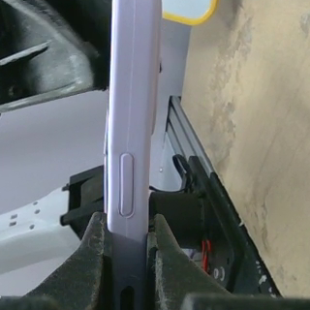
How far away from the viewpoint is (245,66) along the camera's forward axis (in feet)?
1.310

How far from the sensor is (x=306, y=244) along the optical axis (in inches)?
10.87

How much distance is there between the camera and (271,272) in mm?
324

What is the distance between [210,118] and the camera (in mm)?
503

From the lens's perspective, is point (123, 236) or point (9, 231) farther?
point (9, 231)

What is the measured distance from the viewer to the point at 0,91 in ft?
0.712

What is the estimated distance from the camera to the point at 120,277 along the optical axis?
0.087m

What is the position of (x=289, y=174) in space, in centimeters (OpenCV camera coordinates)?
(9.6, 1.4, 30.3)

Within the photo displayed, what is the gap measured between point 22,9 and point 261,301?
186 millimetres

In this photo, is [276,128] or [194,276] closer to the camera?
[194,276]

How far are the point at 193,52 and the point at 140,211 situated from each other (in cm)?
50.7

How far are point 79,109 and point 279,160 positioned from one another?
454 millimetres

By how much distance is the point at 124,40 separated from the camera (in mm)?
109

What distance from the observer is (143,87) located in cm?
11.1

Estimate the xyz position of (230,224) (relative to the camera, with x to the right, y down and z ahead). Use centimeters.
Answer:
(7.3, 6.7, 40.8)

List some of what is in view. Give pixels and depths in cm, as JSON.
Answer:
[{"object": "case", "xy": [132, 133], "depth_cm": 11.3}]

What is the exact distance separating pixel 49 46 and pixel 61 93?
21 mm
